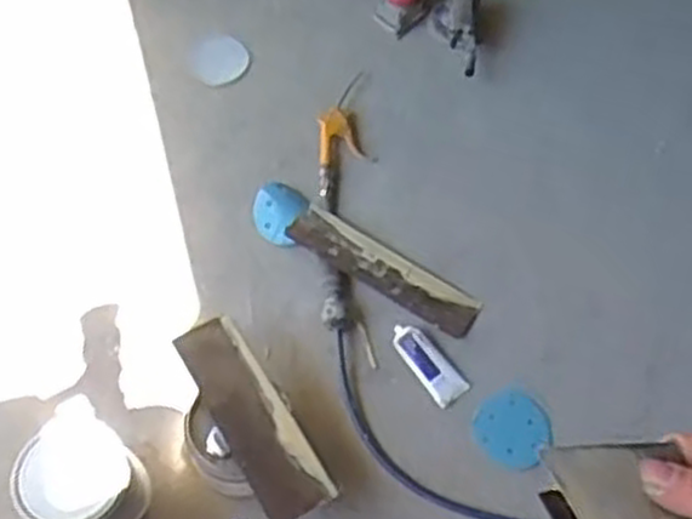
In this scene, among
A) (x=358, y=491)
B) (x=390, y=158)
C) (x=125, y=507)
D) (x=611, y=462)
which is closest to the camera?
(x=611, y=462)

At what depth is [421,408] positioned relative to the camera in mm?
1438

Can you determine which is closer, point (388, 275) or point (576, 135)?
point (388, 275)

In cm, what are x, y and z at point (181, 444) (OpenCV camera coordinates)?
(-24.0, 26.9, 138.5)

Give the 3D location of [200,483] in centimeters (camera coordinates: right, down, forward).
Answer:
(-20.9, 32.1, 136.7)

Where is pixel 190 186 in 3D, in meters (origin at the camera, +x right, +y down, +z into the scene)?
(-0.266, -0.126, 1.634)

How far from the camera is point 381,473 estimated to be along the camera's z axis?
4.544 ft

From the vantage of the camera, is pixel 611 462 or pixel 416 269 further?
pixel 416 269

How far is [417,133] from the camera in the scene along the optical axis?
5.738ft

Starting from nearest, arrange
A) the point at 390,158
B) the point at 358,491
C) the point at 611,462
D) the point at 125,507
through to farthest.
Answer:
the point at 611,462 < the point at 125,507 < the point at 358,491 < the point at 390,158

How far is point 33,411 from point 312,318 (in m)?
0.45

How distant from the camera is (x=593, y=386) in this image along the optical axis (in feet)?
5.00

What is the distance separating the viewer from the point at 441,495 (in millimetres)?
1380

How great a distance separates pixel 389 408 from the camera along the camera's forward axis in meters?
1.43

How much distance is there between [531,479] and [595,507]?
96.5 centimetres

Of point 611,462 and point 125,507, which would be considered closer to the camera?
point 611,462

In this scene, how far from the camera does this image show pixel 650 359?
1.53m

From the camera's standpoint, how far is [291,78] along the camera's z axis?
1731 millimetres

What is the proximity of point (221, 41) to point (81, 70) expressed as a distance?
0.25 metres

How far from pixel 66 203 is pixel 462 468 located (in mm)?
764

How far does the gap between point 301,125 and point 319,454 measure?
63.2 cm

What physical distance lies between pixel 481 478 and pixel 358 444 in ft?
0.61

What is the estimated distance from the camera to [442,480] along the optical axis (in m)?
1.39
